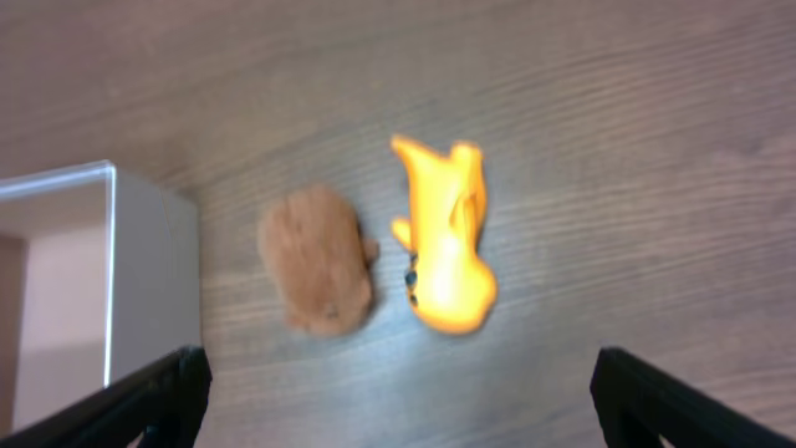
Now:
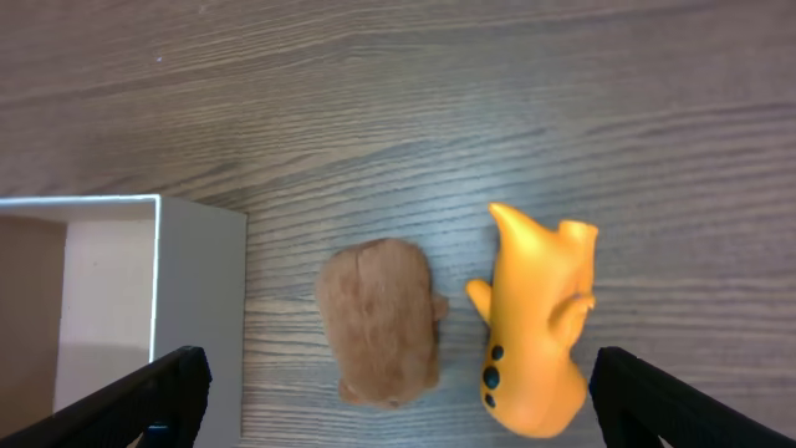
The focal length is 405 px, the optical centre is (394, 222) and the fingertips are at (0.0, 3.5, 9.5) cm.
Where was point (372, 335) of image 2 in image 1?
[303, 251]
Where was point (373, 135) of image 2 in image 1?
[302, 124]
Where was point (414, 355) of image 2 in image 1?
[343, 265]
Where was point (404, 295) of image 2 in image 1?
[329, 220]
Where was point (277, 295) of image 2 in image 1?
[230, 270]
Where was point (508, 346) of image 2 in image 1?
[421, 250]
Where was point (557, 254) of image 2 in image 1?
[451, 169]
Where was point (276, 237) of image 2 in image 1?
[226, 220]
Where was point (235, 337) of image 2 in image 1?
[194, 316]
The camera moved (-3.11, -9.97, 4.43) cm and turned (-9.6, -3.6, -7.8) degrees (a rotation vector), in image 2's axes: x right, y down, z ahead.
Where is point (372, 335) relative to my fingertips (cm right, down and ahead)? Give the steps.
Same point in image 1: (303, 251)
Lens distortion: small
Without the rotation = (303, 251) rotated by (9.6, 3.6, 7.8) degrees = (331, 172)
Parallax in y = 172 − 335 = -163 px
Pixels from centre = 172 − 222 = -50 px
Depth = (focal length × move down − pixels from centre × move ahead) / parallax = (405 × (-9.97) − (-50) × 4.43) / (-163) = (-4037.85 − (-221.5)) / (-163) = -3816.35 / (-163) = 23.4 cm
Right of the camera = (x − centre x) × depth / focal length = (372 − 394) × 23.4 / 405 = -1.3 cm
Down from the camera = (y − centre y) × depth / focal length = (335 − 222) × 23.4 / 405 = 6.5 cm
Offset = (right, down, depth) − fingertips = (-1.3, 6.5, 23.4) − (0.0, 3.5, 9.5) = (-1.3, 3.0, 13.9) cm
Between the fingers? no
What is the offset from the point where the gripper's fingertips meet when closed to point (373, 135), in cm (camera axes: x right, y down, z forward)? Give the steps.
Same point in image 1: (302, 124)
Lens distortion: small
Without the rotation = (302, 124) rotated by (9.6, 3.6, 7.8) degrees = (343, 39)
Parallax in y = 39 − 135 = -96 px
Pixels from centre = 39 − 222 = -183 px
Depth = (focal length × move down − pixels from centre × move ahead) / parallax = (405 × (-9.97) − (-183) × 4.43) / (-96) = (-4037.85 − (-810.69)) / (-96) = -3227.16 / (-96) = 33.6 cm
Right of the camera = (x − centre x) × depth / focal length = (373 − 394) × 33.6 / 405 = -1.7 cm
Down from the camera = (y − centre y) × depth / focal length = (135 − 222) × 33.6 / 405 = -7.2 cm
Offset = (right, down, depth) − fingertips = (-1.7, -7.2, 33.6) − (0.0, 3.5, 9.5) = (-1.7, -10.7, 24.1) cm
Between the fingers? no
